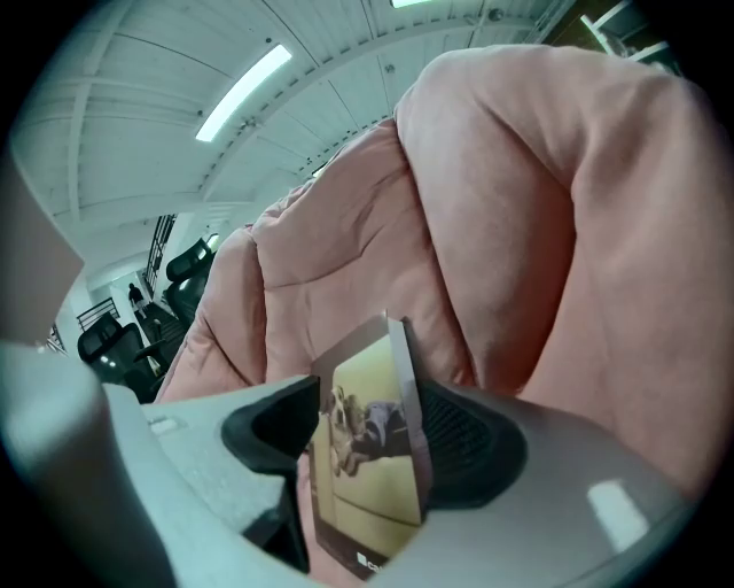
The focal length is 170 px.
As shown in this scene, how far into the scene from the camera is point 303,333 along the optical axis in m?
0.27

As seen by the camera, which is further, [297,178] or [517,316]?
[297,178]

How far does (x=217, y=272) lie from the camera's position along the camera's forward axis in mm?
333

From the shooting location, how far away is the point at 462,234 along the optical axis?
10.7cm

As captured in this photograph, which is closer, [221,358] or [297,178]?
[221,358]

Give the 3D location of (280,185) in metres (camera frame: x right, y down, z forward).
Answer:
(-1.876, -2.300, 3.069)

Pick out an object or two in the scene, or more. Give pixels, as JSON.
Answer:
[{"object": "book", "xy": [369, 458]}]

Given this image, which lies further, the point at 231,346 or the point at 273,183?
the point at 273,183

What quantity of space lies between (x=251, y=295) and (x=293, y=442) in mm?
347

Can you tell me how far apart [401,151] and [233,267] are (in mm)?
406

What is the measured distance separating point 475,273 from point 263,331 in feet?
1.22

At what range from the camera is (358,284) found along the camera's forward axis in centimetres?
22.9

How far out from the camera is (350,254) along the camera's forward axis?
0.798 feet

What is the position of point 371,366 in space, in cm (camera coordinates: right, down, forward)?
(0.1, 5.2, 12.0)

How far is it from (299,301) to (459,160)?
28.1 cm

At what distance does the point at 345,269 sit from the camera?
0.25 meters

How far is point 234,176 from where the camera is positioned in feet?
7.80

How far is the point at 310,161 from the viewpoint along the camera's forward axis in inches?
134.79
